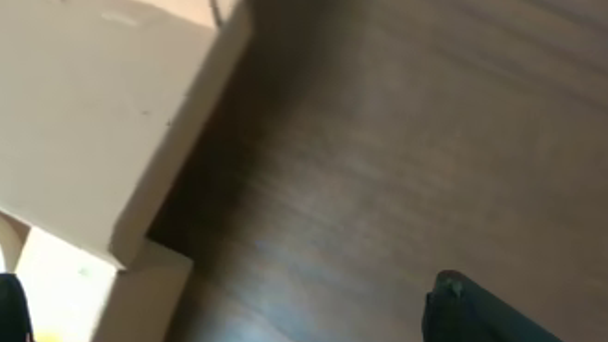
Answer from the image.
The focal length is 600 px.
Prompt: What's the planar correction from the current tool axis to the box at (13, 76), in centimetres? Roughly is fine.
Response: 11 centimetres left / 5 centimetres down

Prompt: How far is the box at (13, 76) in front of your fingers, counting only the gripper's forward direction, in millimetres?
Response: 213 millimetres

